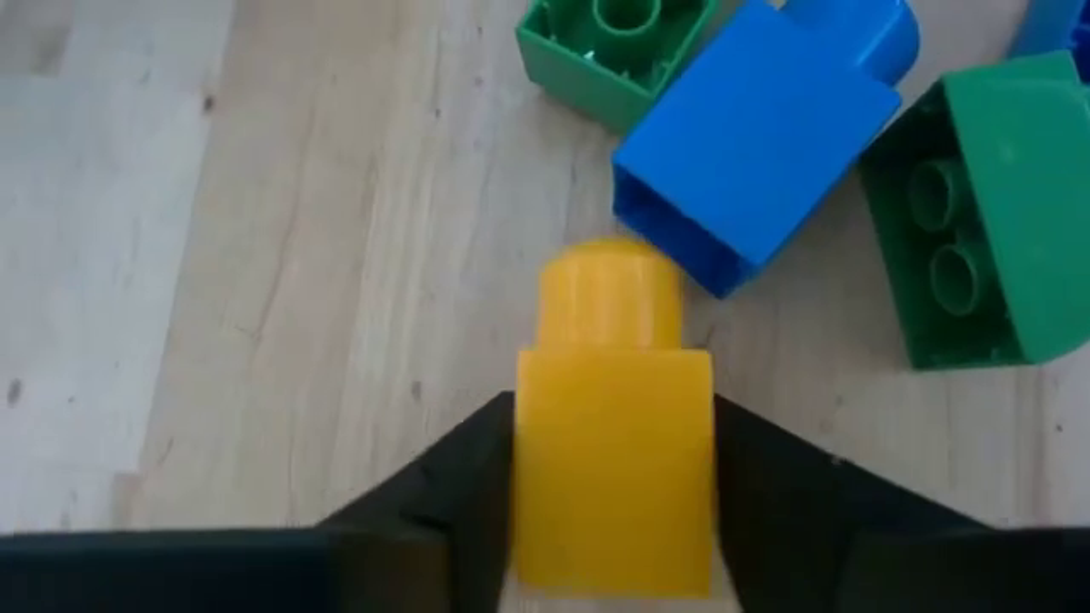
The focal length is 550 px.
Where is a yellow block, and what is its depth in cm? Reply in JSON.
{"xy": [615, 446], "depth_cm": 9.0}
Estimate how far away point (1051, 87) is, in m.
0.086
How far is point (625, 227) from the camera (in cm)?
12.7
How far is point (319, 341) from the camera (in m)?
0.131
